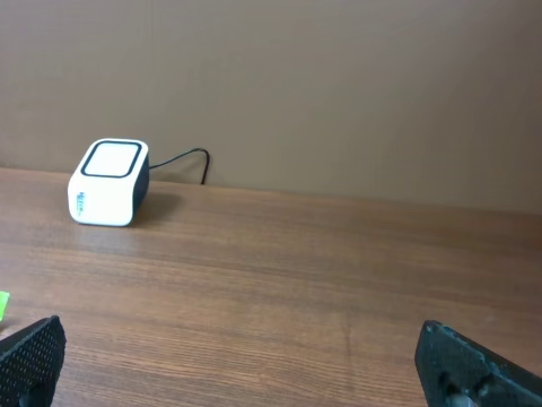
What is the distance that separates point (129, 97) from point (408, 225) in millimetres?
478

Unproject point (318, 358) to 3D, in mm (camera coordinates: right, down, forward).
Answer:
(41, 134, 320)

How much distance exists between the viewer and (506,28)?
51.3cm

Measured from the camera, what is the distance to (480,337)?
1.187 feet

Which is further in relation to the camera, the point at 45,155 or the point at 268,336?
the point at 45,155

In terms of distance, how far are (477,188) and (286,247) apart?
353mm

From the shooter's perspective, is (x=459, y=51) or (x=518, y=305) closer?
(x=518, y=305)

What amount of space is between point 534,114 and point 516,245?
19.6 cm

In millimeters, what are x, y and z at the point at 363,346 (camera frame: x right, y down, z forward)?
(82, 129, 337)

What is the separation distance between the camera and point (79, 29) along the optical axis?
53.5 cm

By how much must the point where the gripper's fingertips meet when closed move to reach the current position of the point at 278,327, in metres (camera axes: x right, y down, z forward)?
(0.015, 0.082, 0.253)

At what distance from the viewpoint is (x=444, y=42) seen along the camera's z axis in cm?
52.3

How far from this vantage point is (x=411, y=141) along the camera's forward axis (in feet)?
1.928

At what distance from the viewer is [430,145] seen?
58.9 cm

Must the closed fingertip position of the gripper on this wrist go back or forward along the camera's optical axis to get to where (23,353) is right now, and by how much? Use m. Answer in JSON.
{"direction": "back", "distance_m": 0.022}

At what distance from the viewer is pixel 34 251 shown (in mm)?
417

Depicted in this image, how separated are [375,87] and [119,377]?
49.5 centimetres

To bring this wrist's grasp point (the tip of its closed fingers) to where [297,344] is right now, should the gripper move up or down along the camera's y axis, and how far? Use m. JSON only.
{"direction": "down", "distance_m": 0.092}

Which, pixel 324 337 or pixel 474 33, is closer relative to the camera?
pixel 324 337

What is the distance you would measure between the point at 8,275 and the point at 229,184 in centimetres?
35.6

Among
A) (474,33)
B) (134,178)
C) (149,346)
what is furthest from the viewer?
(474,33)

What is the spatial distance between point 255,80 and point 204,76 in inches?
3.11

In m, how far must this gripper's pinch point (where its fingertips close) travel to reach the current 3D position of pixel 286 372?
0.234

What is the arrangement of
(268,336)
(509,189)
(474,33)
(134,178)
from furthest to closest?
(509,189), (474,33), (134,178), (268,336)

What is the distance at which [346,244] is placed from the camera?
492 millimetres

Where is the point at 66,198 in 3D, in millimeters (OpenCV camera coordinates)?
(-318, -8, 542)

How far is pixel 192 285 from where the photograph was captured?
0.390 meters
